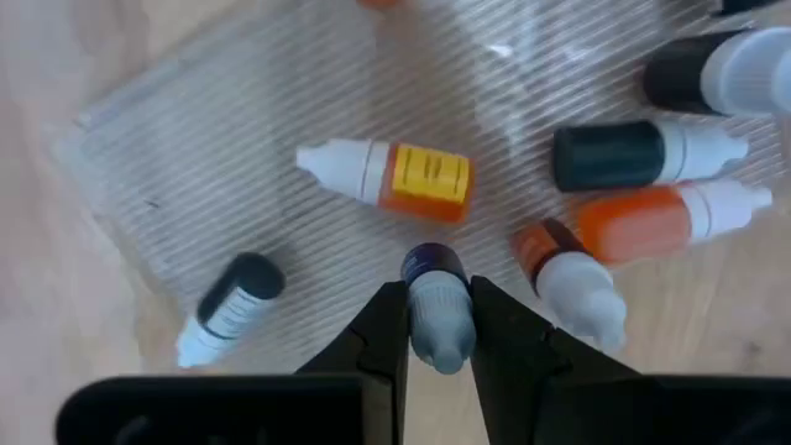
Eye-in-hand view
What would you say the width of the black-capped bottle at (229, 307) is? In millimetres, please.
I'd put it at 18 millimetres.
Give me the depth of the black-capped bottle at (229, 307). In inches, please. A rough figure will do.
Roughly 5 inches from the viewpoint.
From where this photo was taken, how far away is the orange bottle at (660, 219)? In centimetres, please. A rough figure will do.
Its depth is about 11 centimetres.
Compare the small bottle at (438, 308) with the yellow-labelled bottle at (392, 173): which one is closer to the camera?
The small bottle, by the look of it.
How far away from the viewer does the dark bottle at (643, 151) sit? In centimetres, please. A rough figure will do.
The depth is 10 centimetres.
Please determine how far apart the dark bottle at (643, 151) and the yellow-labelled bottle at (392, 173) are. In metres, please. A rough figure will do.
Somewhere around 0.07 metres.
